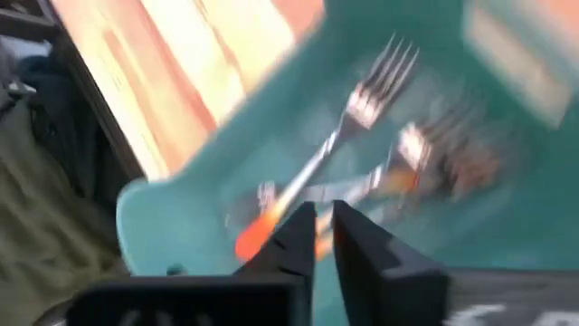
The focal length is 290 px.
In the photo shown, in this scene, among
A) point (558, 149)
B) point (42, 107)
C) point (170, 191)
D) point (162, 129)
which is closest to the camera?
point (558, 149)

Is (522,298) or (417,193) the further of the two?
(417,193)

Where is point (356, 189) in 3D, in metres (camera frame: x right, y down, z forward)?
(0.040, 0.017, 0.189)

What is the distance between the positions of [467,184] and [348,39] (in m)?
0.109

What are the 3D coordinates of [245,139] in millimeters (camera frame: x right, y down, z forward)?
(-34, -17, 203)

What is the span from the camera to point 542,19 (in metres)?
0.143

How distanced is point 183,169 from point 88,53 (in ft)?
0.649

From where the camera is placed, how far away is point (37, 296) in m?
0.478

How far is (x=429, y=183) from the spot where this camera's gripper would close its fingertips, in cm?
9.1

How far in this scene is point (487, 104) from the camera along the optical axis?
0.155 meters

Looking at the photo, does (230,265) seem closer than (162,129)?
Yes

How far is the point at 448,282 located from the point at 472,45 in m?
0.161

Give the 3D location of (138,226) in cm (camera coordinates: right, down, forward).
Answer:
(-9.8, 4.0, 18.3)

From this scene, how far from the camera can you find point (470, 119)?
15.9 cm

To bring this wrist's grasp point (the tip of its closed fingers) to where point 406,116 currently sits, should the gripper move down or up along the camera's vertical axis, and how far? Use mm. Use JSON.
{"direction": "up", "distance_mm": 46}

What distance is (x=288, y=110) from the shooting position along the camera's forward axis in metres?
0.197

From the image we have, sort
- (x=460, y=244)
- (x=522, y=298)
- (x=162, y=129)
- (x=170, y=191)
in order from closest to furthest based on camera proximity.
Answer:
1. (x=522, y=298)
2. (x=460, y=244)
3. (x=170, y=191)
4. (x=162, y=129)

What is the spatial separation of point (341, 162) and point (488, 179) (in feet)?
0.269

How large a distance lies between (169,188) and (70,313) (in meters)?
0.169

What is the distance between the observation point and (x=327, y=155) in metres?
0.195

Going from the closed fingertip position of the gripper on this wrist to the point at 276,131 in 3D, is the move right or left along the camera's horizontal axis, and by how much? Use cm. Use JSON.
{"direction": "left", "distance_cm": 2.3}

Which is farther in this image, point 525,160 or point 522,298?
point 525,160

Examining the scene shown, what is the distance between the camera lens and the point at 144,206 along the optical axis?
187mm

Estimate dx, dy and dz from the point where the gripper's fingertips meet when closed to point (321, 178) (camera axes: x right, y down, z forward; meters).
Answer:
(0.007, -0.008, 0.089)

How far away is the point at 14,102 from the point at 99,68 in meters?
0.358

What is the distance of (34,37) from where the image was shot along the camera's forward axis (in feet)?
0.937

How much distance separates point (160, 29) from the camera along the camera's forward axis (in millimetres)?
248
